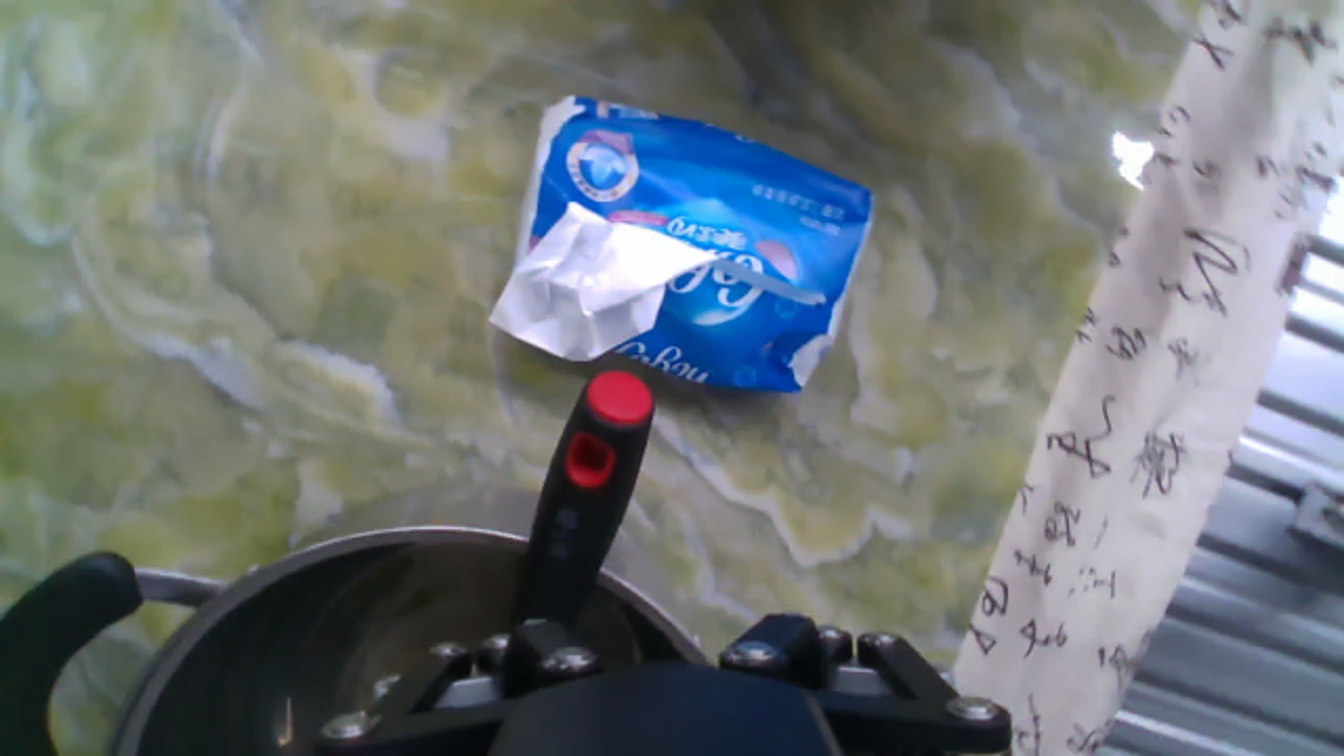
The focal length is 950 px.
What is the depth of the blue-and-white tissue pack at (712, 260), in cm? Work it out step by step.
Physical size: about 14.1 cm
Opposite edges: (523, 211), (842, 295)
Size in the image = sqrt((842 - 523)^2 + (295 - 211)^2) = 330 px
Distance from the camera = focal length * physical size / size in the image = 950 * 14.1 / 330 = 40.6 cm
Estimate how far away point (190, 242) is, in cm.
43.2
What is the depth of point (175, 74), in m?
0.419
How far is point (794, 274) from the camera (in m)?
0.407
